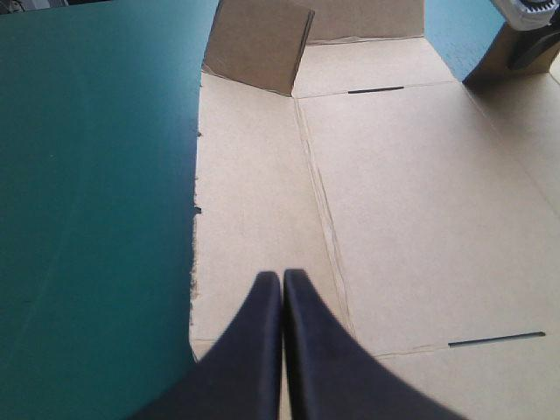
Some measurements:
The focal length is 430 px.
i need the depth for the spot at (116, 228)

34cm

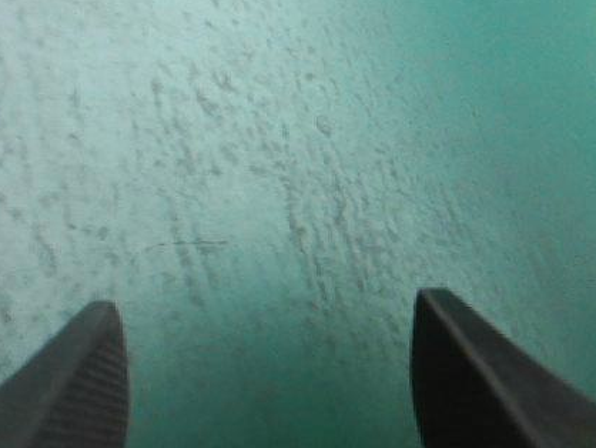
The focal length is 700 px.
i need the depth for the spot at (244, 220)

26cm

